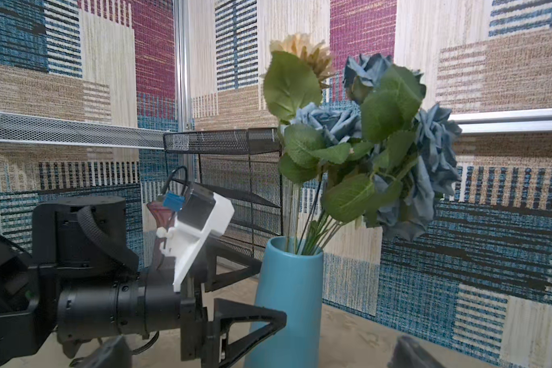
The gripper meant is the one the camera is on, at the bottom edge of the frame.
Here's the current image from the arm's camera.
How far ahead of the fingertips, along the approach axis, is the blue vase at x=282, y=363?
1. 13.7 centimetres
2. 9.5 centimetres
1
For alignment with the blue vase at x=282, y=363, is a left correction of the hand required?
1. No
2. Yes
1
